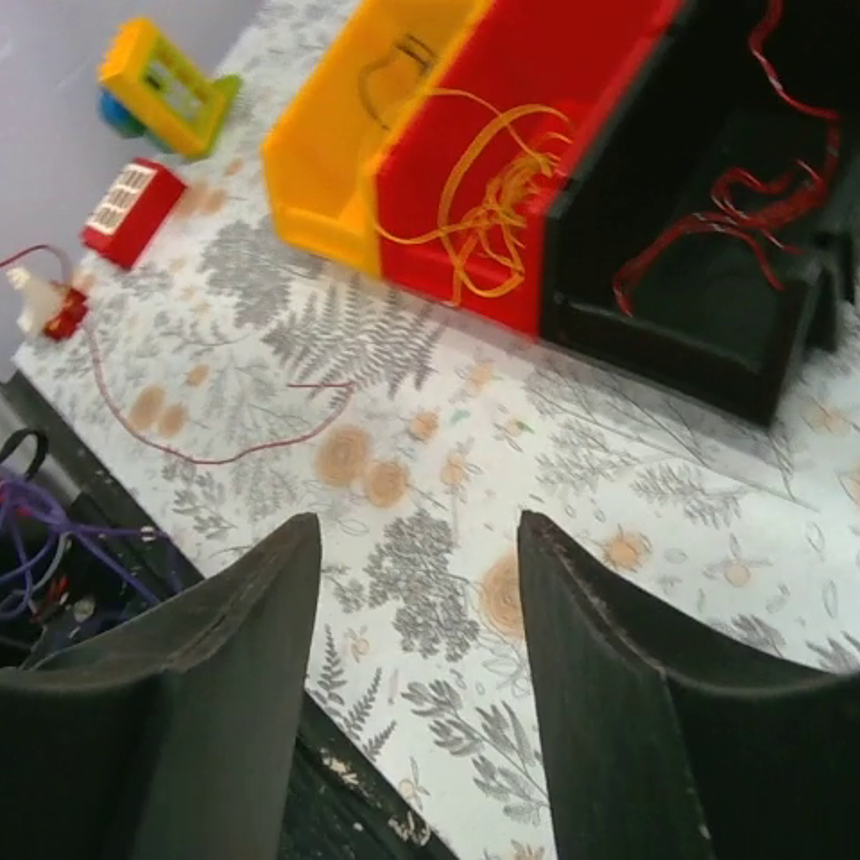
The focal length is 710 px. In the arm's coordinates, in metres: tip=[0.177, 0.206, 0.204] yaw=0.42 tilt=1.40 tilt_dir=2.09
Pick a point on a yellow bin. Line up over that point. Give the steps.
Yellow bin: at (323, 153)
Where the gripper would land: (652, 670)
Error right in the image ≈ -0.162 m
Error up in the image ≈ 0.356 m
Image right, in the arm's axes = (cos(yaw), sin(yaw)) = (cos(0.42), sin(0.42)) = (0.913, 0.408)
Image up, in the arm's axes = (-sin(yaw), cos(yaw)) = (-0.408, 0.913)
Move = error right × image right + error up × image up = -0.162 × (0.913, 0.408) + 0.356 × (-0.408, 0.913) = (-0.293, 0.259) m
Target = tip + move = (0.177, 0.206) + (-0.293, 0.259) = (-0.116, 0.465) m
Distance to move = √((-0.293)² + 0.259²) = 0.391 m
Lined up before moving (within 0.02 m)? 0.391 ≥ 0.02, so no
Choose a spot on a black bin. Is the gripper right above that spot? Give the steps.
Black bin: at (844, 49)
Where the gripper would land: (652, 670)
Error right in the image ≈ 0.134 m
Error up in the image ≈ 0.235 m
Image right, in the arm's axes = (cos(yaw), sin(yaw)) = (cos(0.42), sin(0.42)) = (0.913, 0.408)
Image up, in the arm's axes = (-sin(yaw), cos(yaw)) = (-0.408, 0.913)
Move = error right × image right + error up × image up = 0.134 × (0.913, 0.408) + 0.235 × (-0.408, 0.913) = (0.026, 0.269) m
Target = tip + move = (0.177, 0.206) + (0.026, 0.269) = (0.203, 0.475) m
Distance to move = √(0.026² + 0.269²) = 0.270 m
Lined up (within 0.02 m)? 0.270 ≥ 0.02, so no
